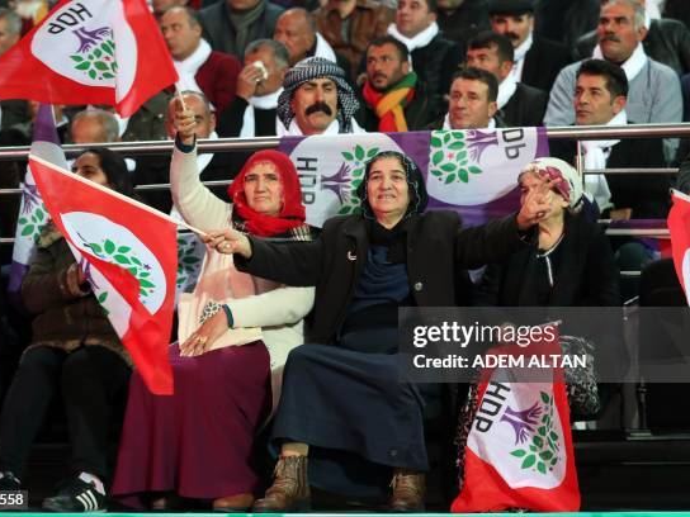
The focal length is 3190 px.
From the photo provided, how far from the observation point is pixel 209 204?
13.7 m

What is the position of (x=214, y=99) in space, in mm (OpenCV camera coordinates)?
(-759, -930, 18637)

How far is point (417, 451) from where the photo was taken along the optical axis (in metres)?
12.2

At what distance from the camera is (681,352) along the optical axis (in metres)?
13.2

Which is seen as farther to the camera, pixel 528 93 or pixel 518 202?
pixel 528 93

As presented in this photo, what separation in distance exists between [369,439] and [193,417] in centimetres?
72

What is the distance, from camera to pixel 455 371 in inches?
499

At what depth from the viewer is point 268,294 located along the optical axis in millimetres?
13014

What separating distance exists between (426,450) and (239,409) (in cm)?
77

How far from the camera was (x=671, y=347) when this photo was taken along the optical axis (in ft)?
43.6

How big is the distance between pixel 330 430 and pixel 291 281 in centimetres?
91

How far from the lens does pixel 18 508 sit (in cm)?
1241

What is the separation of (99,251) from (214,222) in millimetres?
1518

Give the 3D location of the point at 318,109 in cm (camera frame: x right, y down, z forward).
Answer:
(-13, -73, 1566)

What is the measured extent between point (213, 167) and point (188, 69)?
2.87 metres

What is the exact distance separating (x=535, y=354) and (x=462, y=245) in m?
0.96

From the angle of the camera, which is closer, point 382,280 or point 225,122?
point 382,280

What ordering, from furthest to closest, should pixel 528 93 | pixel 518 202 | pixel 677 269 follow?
pixel 528 93, pixel 518 202, pixel 677 269

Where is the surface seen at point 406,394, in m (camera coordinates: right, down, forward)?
(0.24, 0.53, 12.32)

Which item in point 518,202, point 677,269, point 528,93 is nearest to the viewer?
point 677,269

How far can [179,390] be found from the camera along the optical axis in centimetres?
1253

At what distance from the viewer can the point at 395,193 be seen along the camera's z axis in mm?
13157

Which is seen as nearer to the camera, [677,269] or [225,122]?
[677,269]
